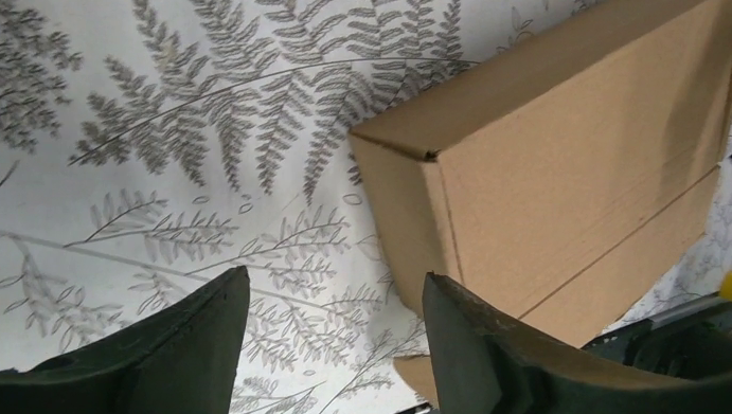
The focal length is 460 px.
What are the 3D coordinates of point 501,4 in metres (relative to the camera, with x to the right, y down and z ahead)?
(0.058, -0.087, 0.204)

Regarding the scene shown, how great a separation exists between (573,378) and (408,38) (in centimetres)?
15.2

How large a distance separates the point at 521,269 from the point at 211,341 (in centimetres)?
12.7

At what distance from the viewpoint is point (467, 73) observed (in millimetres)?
195

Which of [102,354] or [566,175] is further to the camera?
[566,175]

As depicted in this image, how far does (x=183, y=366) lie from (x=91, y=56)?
96mm

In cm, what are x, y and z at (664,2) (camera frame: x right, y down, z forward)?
(12.5, -8.6, 20.0)

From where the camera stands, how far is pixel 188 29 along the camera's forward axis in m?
0.14

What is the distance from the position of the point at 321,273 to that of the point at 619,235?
139 mm

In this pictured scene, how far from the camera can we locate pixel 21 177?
0.13 m

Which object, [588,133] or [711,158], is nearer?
[588,133]

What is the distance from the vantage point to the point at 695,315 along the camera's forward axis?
0.43 metres

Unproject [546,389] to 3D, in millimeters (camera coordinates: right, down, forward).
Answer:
(24, 25, 61)

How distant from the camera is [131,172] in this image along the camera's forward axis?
0.14m

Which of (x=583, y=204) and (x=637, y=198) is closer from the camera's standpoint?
(x=583, y=204)

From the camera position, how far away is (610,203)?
0.20m

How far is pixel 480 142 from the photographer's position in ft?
0.49

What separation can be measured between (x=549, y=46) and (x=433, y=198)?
0.10 m

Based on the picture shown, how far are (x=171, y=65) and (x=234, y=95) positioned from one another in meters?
0.02

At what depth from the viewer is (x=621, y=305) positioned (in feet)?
0.78

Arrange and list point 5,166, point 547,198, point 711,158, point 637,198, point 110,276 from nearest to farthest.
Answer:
point 5,166, point 110,276, point 547,198, point 637,198, point 711,158

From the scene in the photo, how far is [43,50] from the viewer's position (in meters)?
0.12

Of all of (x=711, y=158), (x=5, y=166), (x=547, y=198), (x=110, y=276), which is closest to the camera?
(x=5, y=166)
